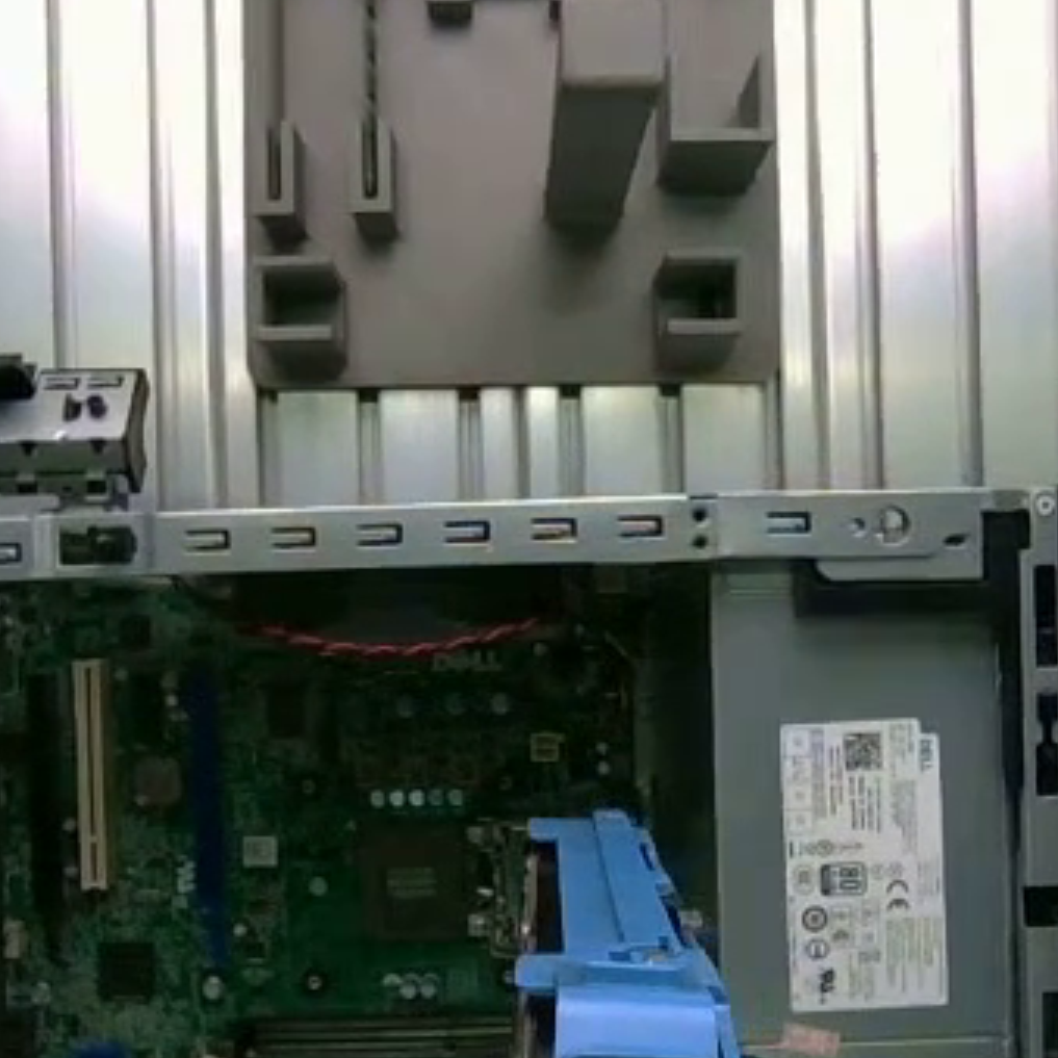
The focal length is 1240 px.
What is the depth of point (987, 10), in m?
0.49
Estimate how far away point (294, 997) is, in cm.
46.9
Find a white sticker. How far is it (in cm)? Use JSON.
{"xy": [859, 781], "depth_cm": 33.0}
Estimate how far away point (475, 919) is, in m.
0.47
